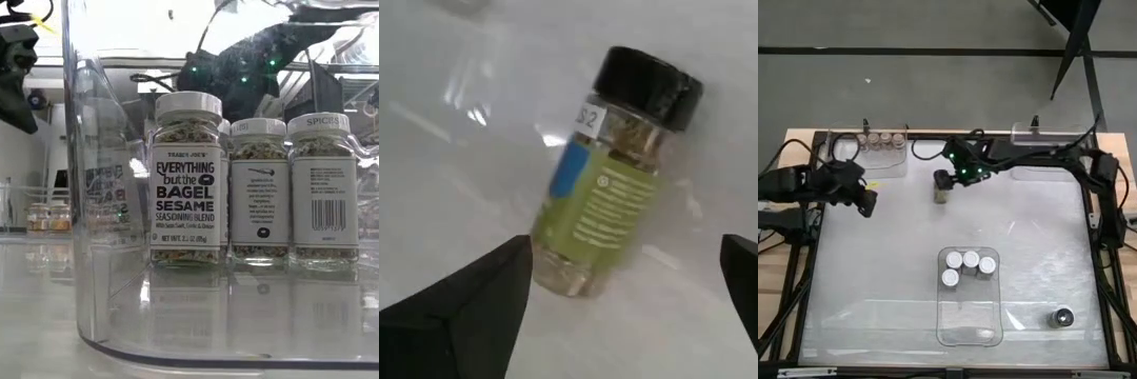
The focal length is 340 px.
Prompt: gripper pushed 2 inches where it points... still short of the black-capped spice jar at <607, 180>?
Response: Nope

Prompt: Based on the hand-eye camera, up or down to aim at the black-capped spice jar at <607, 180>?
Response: Up

